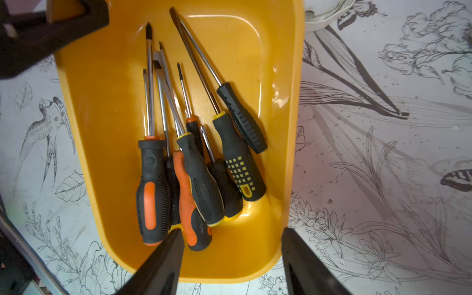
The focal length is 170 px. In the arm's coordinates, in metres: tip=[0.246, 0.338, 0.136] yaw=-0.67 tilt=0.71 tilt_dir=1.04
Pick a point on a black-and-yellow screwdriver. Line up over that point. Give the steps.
Black-and-yellow screwdriver: pixel (236, 153)
Spot straight below the gripper: (242, 215)
Gap right in the image: about -0.003 m
Gap up in the image: about 0.057 m
Image right, in the arm's axes = (cos(yaw), sin(yaw)) = (cos(-0.67), sin(-0.67)) = (0.784, -0.621)
Image up, in the arm's axes = (-sin(yaw), cos(yaw)) = (0.621, 0.784)
Move = gap right * image right + gap up * image up = -0.003 * (0.784, -0.621) + 0.057 * (0.621, 0.784) = (0.033, 0.047) m
New position = tip + move = (0.246, 0.338) + (0.033, 0.047) = (0.279, 0.385) m
Distance to move = sqrt(0.033^2 + 0.047^2) = 0.057 m
Already lined up (within 0.02 m)? 0.057 >= 0.02, so no
